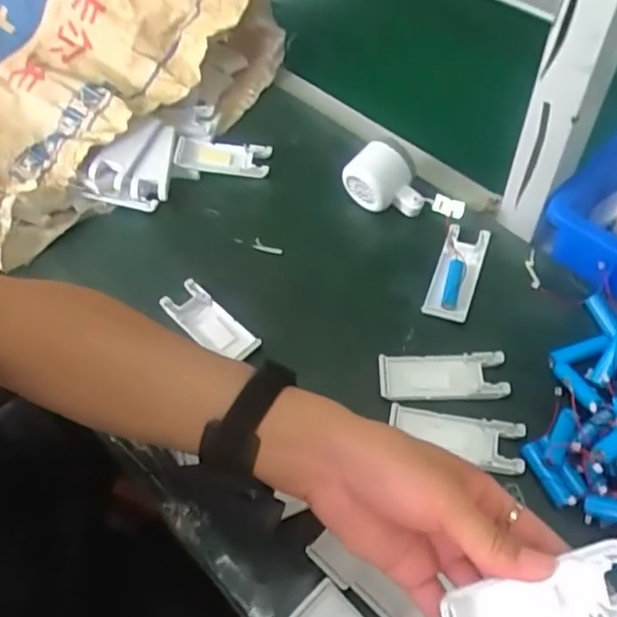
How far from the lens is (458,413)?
49.9 cm

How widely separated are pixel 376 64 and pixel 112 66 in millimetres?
636

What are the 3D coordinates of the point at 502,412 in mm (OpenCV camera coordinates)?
(158, 85, 490)

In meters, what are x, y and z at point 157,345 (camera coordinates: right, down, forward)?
(-0.095, 0.023, 0.381)

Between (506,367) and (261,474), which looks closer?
(261,474)

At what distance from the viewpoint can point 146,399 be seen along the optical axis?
14.66 inches

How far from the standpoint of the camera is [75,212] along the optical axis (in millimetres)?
677

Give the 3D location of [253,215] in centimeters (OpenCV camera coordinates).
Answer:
(-5.8, -9.8, 63.6)

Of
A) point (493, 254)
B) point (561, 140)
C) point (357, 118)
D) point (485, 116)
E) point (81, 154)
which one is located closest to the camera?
point (561, 140)

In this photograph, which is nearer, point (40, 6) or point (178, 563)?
point (178, 563)

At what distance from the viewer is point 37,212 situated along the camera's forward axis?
646 mm

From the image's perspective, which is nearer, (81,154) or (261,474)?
(261,474)

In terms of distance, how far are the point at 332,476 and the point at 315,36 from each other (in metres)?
1.198

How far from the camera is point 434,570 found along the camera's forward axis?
34.4 cm

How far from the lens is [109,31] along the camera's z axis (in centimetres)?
73.6

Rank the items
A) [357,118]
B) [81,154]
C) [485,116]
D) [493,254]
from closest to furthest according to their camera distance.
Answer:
[493,254], [81,154], [357,118], [485,116]

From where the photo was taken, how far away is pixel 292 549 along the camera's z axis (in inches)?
17.78

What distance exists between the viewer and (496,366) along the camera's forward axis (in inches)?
20.43

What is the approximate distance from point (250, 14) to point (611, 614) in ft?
2.436

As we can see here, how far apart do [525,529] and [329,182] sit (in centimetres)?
44.1

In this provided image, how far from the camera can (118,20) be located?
2.377ft

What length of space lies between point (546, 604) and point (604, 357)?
260mm

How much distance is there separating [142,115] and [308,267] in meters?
0.273
